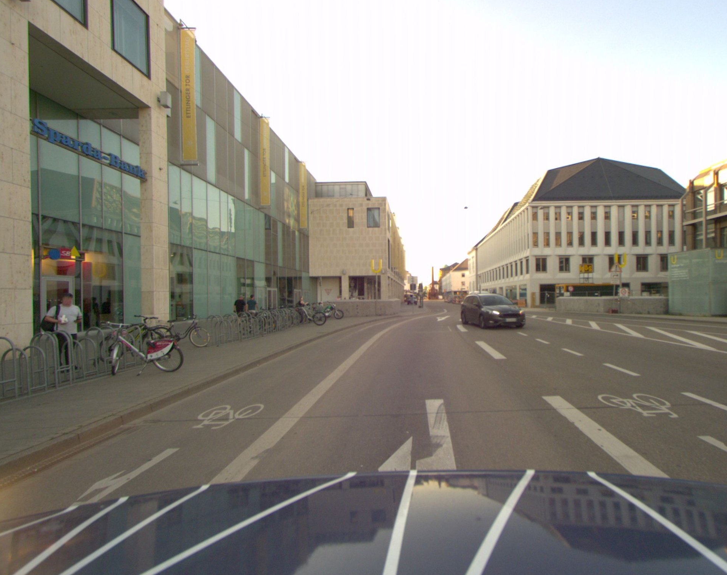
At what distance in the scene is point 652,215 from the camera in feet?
126

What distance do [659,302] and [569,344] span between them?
60.9 feet

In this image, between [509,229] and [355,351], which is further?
[509,229]

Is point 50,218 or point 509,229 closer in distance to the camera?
point 50,218

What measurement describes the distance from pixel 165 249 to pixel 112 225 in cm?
377

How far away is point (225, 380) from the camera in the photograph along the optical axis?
7210 millimetres

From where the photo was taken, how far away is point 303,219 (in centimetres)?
4173

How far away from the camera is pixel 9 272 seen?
10.4 m

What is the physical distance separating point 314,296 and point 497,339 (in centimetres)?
3884

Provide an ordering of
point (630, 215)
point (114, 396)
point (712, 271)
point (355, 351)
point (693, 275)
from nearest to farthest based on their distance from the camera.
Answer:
point (114, 396) → point (355, 351) → point (712, 271) → point (693, 275) → point (630, 215)

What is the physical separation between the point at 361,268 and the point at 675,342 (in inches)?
1446

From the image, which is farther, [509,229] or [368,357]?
[509,229]

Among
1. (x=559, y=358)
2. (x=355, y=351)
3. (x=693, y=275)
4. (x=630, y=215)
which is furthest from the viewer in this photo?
(x=630, y=215)

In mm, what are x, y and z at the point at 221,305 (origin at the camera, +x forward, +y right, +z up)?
(25676, -9569, -1303)

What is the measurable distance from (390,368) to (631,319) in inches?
692

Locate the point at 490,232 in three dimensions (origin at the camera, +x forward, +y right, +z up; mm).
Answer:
(71367, 27431, 11874)

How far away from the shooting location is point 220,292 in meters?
25.7

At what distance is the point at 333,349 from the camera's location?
36.9 feet

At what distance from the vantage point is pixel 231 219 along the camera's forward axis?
90.3 feet

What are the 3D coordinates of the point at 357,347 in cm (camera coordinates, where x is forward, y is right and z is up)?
(1118, -11, -194)

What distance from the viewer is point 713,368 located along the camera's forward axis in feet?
18.7

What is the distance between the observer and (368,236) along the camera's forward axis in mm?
44131

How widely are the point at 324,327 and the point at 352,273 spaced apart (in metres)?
26.4
